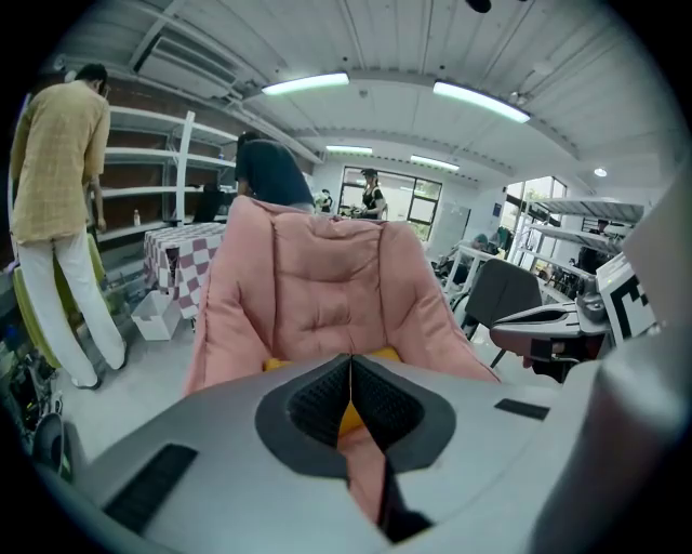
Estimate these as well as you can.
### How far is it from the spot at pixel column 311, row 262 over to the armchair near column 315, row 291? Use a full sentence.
Taking depth into account, the spot at pixel column 311, row 262 and the armchair near column 315, row 291 are 8.9 cm apart.

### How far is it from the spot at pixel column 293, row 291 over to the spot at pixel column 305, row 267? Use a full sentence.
Taking depth into account, the spot at pixel column 293, row 291 and the spot at pixel column 305, row 267 are 7.7 cm apart.

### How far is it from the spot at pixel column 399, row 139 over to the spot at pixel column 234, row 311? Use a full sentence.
Taking depth into account, the spot at pixel column 399, row 139 and the spot at pixel column 234, row 311 are 439.4 cm apart.

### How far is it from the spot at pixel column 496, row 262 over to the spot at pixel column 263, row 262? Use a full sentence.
Taking depth into account, the spot at pixel column 496, row 262 and the spot at pixel column 263, row 262 are 108.5 cm apart.

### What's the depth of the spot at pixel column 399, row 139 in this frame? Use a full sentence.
Measured from the camera, the spot at pixel column 399, row 139 is 301.7 cm away.

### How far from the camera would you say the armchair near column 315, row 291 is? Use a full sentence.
The distance between the lens and the armchair near column 315, row 291 is 48.8 cm.

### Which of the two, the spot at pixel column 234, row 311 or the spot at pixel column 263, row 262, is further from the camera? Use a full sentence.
Comparing how far the spot at pixel column 234, row 311 and the spot at pixel column 263, row 262 are from the camera, the farther is the spot at pixel column 263, row 262.

